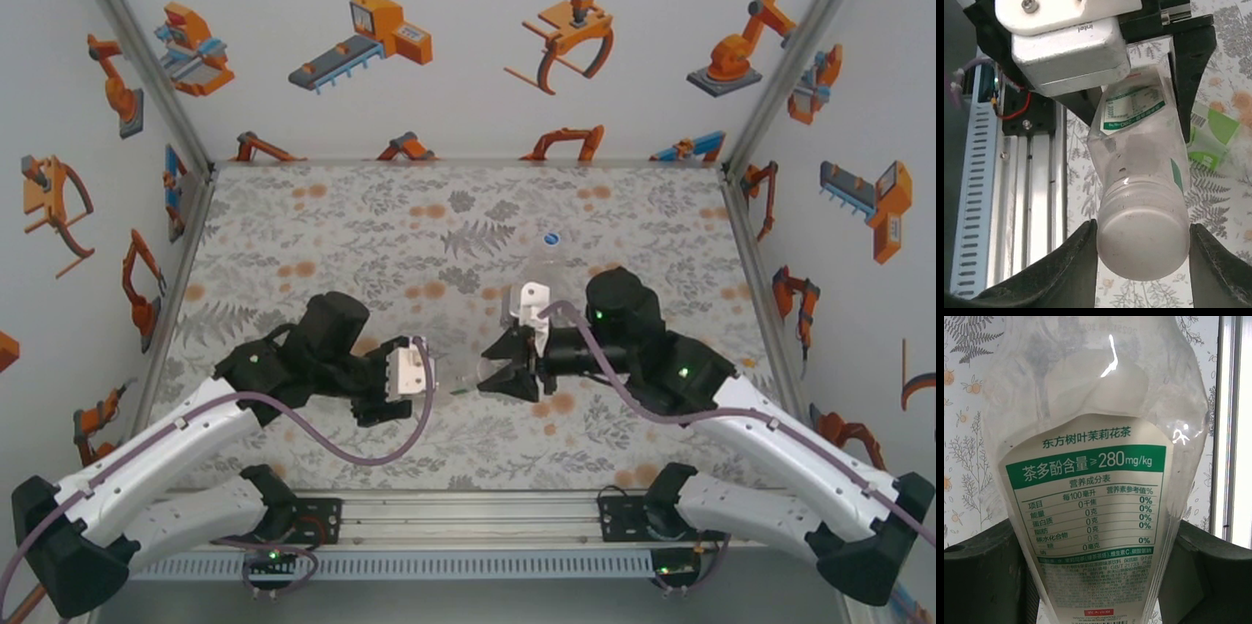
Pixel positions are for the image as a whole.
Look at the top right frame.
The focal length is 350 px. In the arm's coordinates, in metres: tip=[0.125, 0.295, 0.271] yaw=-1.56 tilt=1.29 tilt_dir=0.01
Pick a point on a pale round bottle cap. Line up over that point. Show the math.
Pale round bottle cap: pixel (1141, 239)
Spot straight below the gripper: (1145, 230)
Offset right in the picture ≈ -0.001 m
Offset up in the picture ≈ -0.007 m
Picture right, in the arm's axes = (cos(yaw), sin(yaw)) = (cos(-1.56), sin(-1.56)) = (0.011, -1.000)
Picture up, in the arm's axes = (-sin(yaw), cos(yaw)) = (1.000, 0.011)
Move = offset right * picture right + offset up * picture up = -0.001 * (0.011, -1.000) + (-0.007) * (1.000, 0.011) = (-0.007, 0.001) m
Goal = tip + move = (0.125, 0.295) + (-0.007, 0.001) = (0.118, 0.296) m
Length of the move = sqrt((-0.007)^2 + 0.001^2) = 0.007 m
Already lined up (within 0.02 m)? 0.007 < 0.02, so yes
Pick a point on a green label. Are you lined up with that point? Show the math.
Green label: pixel (1212, 138)
Spot straight below the gripper: (1145, 230)
Offset right in the picture ≈ 0.074 m
Offset up in the picture ≈ 0.171 m
Picture right, in the arm's axes = (cos(yaw), sin(yaw)) = (cos(-1.56), sin(-1.56)) = (0.011, -1.000)
Picture up, in the arm's axes = (-sin(yaw), cos(yaw)) = (1.000, 0.011)
Move = offset right * picture right + offset up * picture up = 0.074 * (0.011, -1.000) + 0.171 * (1.000, 0.011) = (0.172, -0.072) m
Goal = tip + move = (0.125, 0.295) + (0.172, -0.072) = (0.297, 0.223) m
Length of the move = sqrt(0.172^2 + (-0.072)^2) = 0.186 m
Lined up (within 0.02 m)? 0.186 >= 0.02, so no
